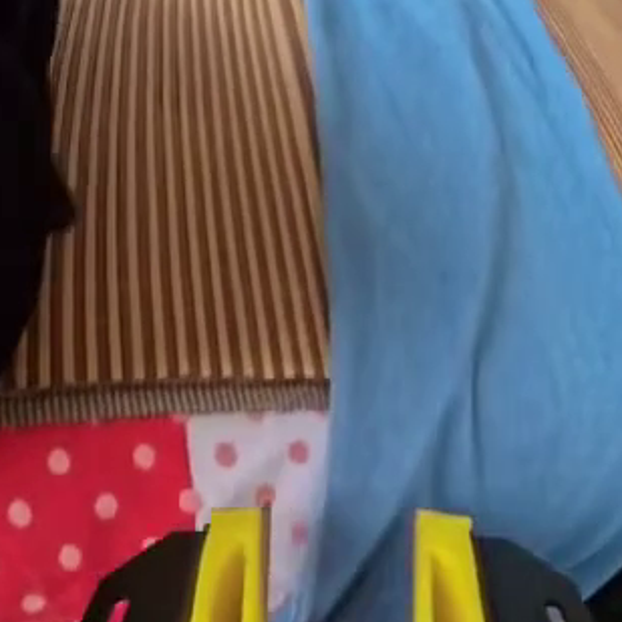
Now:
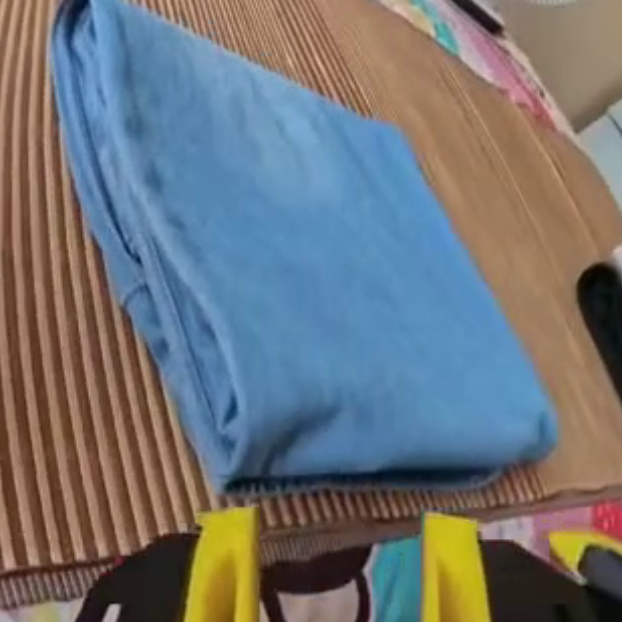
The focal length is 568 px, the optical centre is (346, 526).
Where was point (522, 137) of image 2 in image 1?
out of view
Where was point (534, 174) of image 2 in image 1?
out of view
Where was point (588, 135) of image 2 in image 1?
out of view
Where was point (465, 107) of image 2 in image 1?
out of view
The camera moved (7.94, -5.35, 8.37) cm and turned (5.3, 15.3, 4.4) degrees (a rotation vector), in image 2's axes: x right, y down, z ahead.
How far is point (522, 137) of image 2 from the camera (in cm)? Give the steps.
Same point in image 1: out of view, so can't triangulate
Depth by eye: about 79.6 cm
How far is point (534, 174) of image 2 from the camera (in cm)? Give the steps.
Same point in image 1: out of view, so can't triangulate
Depth by eye: about 75.8 cm
